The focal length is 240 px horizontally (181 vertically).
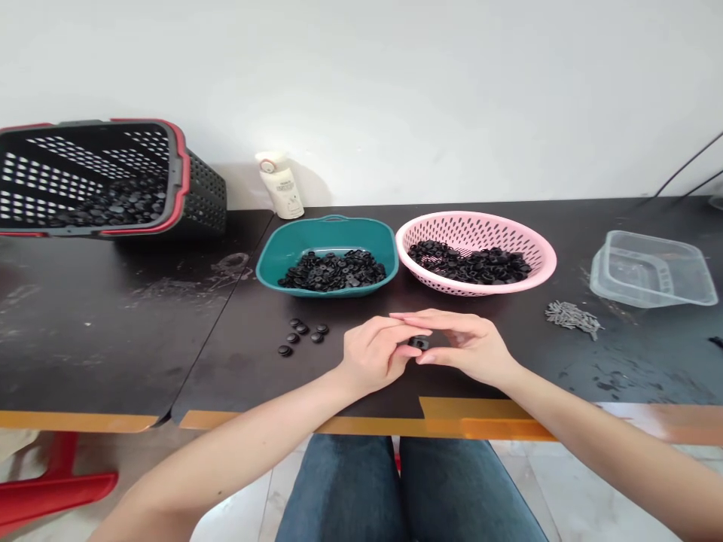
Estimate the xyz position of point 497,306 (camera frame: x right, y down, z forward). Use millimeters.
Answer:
(220, 75, 395)

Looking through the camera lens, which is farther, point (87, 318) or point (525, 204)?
point (525, 204)

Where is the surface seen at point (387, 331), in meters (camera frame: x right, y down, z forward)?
(0.022, 0.069, 0.206)

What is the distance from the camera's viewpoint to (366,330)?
0.716ft

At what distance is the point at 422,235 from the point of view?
0.475 m

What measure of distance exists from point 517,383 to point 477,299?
0.618ft

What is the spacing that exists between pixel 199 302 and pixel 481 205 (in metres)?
0.649

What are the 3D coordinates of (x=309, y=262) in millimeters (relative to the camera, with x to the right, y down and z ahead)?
(-101, -24, 454)

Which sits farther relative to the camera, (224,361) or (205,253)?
(205,253)

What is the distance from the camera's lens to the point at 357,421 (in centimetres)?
27.3

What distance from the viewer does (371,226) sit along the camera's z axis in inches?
17.16

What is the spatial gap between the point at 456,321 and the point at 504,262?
251 millimetres

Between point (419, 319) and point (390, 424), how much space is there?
0.598 ft

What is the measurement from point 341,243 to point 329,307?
6.55 inches

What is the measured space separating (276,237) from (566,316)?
0.487 meters

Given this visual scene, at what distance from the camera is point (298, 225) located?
0.438m

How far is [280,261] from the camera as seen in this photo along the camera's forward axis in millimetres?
414

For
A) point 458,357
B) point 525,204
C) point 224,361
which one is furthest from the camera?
point 525,204

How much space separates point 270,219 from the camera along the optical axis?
59.5 centimetres

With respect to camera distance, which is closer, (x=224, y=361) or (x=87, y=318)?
(x=224, y=361)

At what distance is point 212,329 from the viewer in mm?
366

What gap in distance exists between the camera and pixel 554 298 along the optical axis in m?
0.402

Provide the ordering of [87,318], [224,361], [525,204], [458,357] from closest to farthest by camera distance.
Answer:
[458,357] → [224,361] → [87,318] → [525,204]
